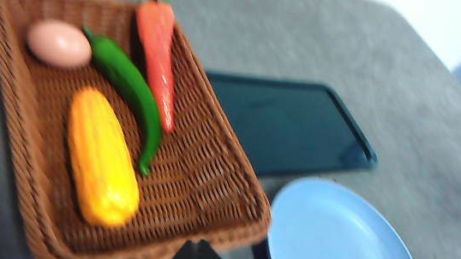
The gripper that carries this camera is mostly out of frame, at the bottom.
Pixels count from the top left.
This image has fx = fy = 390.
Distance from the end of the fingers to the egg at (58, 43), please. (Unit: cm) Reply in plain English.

Distance from the claw tips to the egg at (58, 43) is estimated at 33.3 cm.

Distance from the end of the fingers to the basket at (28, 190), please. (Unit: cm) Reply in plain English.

Distance from the claw tips to the basket at (28, 190) is estimated at 18.4 cm.

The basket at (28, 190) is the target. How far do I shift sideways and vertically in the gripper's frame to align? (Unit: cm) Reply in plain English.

To center the basket at (28, 190) on the tool axis, the gripper moves 11.5 cm to the left and 4.3 cm down.

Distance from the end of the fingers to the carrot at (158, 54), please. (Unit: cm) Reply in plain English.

Distance from the claw tips to the carrot at (158, 54) is estimated at 33.6 cm.

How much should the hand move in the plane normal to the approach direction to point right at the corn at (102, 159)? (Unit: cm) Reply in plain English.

The sideways and vertical offset from the gripper's axis to the corn at (102, 159) is 7.6 cm to the left and 3.8 cm down.

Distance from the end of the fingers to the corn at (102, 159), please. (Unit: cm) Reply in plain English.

Distance from the claw tips to the corn at (102, 159) is estimated at 20.3 cm.

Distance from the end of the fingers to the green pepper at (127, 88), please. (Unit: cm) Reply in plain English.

Distance from the claw tips to the green pepper at (127, 88) is estimated at 31.5 cm.

